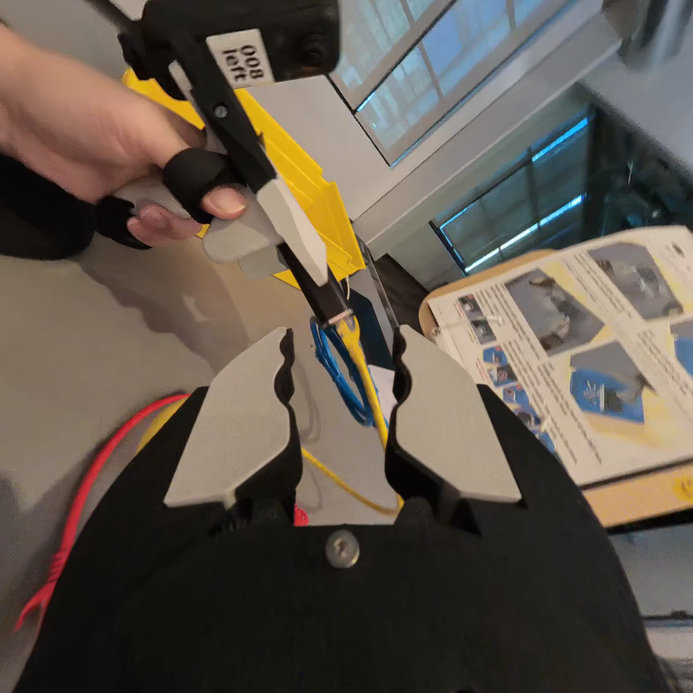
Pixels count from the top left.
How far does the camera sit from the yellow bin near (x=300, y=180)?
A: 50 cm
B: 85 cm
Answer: A
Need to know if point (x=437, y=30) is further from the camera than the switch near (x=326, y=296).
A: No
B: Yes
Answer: B
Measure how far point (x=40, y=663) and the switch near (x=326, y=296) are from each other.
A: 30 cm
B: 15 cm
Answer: B
